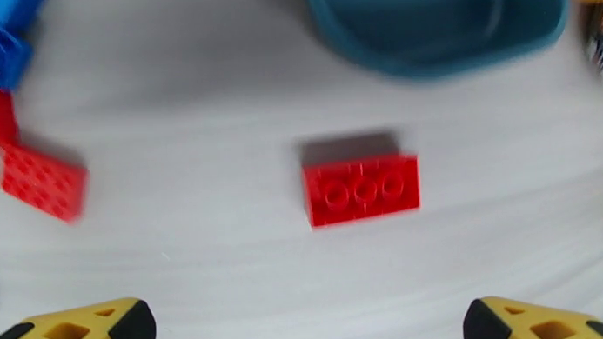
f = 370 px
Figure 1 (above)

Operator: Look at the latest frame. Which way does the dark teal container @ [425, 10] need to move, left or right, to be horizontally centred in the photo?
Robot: left
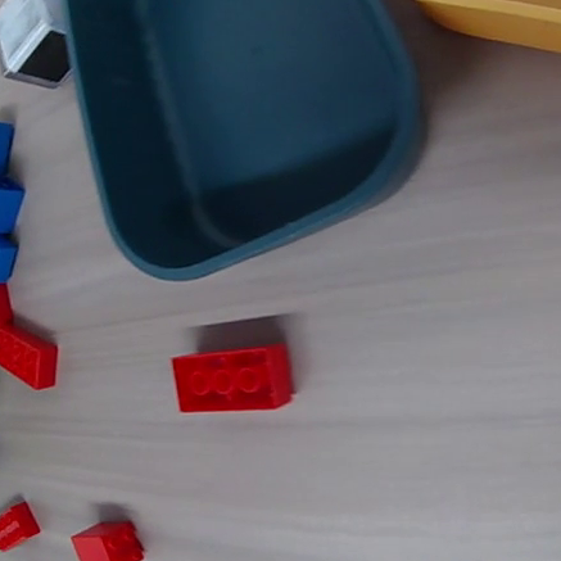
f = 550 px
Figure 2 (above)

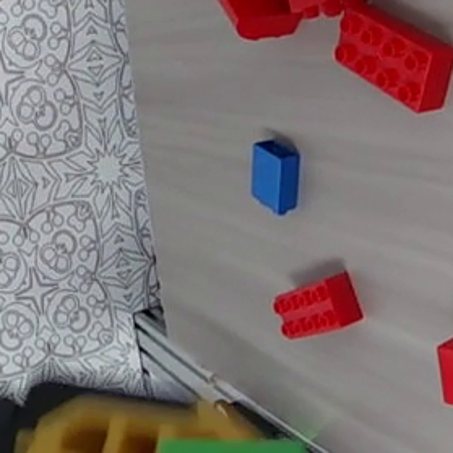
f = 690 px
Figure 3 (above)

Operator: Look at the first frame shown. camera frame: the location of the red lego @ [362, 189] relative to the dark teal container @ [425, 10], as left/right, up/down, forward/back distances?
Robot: 4.6 cm left, 10.9 cm down, 1.3 cm back
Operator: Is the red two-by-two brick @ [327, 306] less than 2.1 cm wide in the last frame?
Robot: no
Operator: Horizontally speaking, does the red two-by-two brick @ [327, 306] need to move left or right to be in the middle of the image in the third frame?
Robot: left
